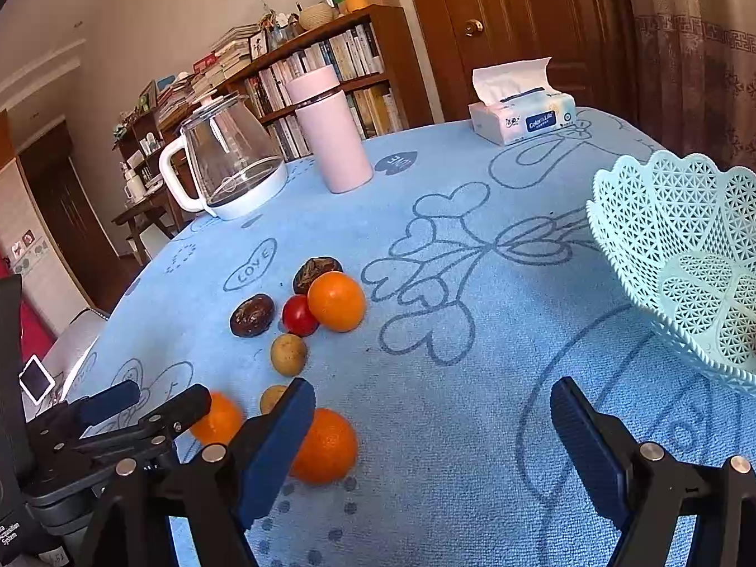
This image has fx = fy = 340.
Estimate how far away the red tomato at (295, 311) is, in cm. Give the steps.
True size ~ 2.9 cm
Edges: (289, 298), (307, 335)
Size in pixels = sqrt((307 - 289)**2 + (335 - 298)**2) = 41 px
Depth = focal length * true size / size in pixels = 340 * 2.9 / 41 = 24.0 cm
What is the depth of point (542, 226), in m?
0.26
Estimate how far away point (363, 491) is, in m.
0.14
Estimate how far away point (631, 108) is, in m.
0.97
